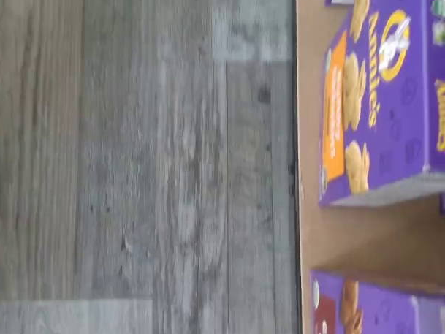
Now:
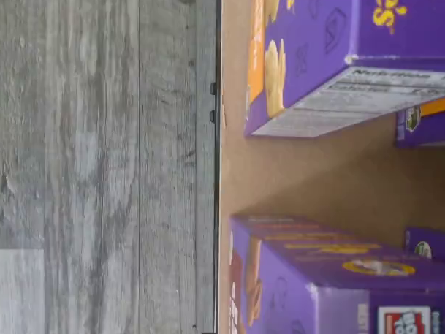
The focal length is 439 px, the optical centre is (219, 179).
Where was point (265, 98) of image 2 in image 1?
[347, 179]
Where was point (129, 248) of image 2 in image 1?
[220, 299]
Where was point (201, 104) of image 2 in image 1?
[275, 179]
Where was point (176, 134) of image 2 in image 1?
[256, 204]
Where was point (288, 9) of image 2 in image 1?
[370, 126]
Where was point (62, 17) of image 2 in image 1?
[169, 116]
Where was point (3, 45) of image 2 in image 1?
[124, 138]
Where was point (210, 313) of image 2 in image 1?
out of view
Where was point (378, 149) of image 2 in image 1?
[429, 215]
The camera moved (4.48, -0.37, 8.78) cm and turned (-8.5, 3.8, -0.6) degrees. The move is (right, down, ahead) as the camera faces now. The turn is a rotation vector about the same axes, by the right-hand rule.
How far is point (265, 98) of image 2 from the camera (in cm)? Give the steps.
Match in image 1: (347, 179)
Lens distortion: small
With the camera's turn undone = (347, 179) rotated by (8.5, -3.8, 0.6) degrees = (317, 115)
Shift in x = 317 - 265 = 52 px
Pixels from centre = 317 - 219 = 98 px
Depth = (focal length * move right - pixels from centre * move ahead) / shift = (439 * 4.48 - 98 * 8.78) / 52 = (1966.72 - 860.44) / 52 = 1106.28 / 52 = 21.3 cm
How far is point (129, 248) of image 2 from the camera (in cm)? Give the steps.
Match in image 1: (220, 299)
Lens distortion: small
With the camera's turn undone = (220, 299) rotated by (8.5, -3.8, 0.6) degrees = (190, 231)
Shift in x = 190 - 129 = 61 px
Pixels from centre = 190 - 219 = -29 px
Depth = (focal length * move right - pixels from centre * move ahead) / shift = (439 * 4.48 - (-29) * 8.78) / 61 = (1966.72 - (-254.62)) / 61 = 2221.34 / 61 = 36.4 cm
